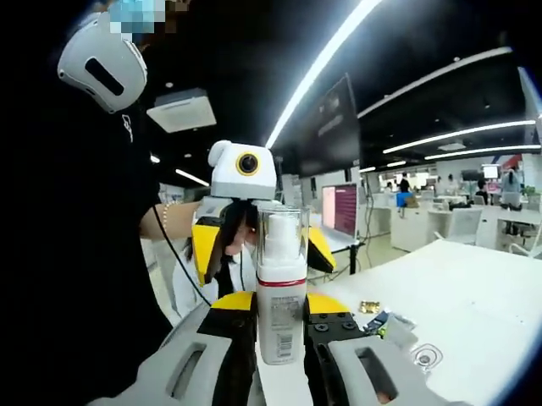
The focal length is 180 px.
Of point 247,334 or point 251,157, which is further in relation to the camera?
point 251,157

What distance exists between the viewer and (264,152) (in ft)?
0.652

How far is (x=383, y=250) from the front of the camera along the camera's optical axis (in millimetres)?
2764

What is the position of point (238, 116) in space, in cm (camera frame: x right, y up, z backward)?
(-85.8, 185.7, -308.1)

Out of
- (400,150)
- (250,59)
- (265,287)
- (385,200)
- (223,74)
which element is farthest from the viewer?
(400,150)

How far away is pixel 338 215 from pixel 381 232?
3385 millimetres

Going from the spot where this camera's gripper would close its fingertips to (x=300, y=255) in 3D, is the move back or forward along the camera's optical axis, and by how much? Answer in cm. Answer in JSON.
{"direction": "back", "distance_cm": 3.0}

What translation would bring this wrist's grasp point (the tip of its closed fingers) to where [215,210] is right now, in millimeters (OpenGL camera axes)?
(-75, 56, -36)

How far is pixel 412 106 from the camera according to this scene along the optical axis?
245.1 cm

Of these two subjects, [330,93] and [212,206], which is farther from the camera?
[330,93]

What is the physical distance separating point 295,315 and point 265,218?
0.061 metres

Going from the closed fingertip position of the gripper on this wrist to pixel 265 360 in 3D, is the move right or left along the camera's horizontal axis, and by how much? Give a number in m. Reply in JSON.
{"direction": "left", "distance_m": 0.024}

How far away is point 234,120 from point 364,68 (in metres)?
2.624

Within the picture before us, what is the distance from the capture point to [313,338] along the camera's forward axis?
0.062 m

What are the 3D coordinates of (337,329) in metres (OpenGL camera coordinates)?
(0.025, -0.054, -0.066)

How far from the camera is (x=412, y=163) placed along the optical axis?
443.2cm

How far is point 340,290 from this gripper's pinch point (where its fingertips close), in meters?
0.535

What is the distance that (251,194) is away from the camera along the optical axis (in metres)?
0.204

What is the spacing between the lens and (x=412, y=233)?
222.4cm

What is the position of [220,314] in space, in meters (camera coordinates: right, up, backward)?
(-0.031, -0.052, -0.076)

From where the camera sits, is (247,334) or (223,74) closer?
(247,334)

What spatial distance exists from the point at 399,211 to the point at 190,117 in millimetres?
3720

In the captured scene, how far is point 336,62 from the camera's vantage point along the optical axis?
177.0 centimetres

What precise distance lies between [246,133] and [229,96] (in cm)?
145.9

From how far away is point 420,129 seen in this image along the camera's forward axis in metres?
3.309

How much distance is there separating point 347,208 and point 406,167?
5.420 meters

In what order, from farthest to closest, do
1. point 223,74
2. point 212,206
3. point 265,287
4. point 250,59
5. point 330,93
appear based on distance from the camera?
point 223,74
point 250,59
point 330,93
point 212,206
point 265,287
